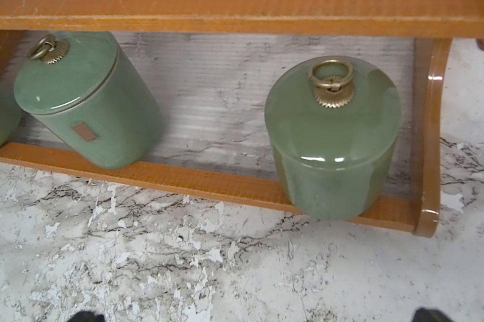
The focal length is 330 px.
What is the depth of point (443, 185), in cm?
25.0
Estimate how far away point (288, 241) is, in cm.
25.9
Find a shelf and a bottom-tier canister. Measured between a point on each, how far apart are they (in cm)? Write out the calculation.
Shelf: pixel (182, 8), depth ≈ 15.7 cm
Bottom-tier canister: pixel (333, 136), depth ≈ 17.2 cm
Offset in the image plane ≈ 9.4 cm
Depth offset = 17.2 - 15.7 = 1.5 cm
Straight-line distance = √(offset in the image plane² + depth offset²) = √(9.4² + 1.5²) = 9.5 cm
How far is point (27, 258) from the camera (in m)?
0.303
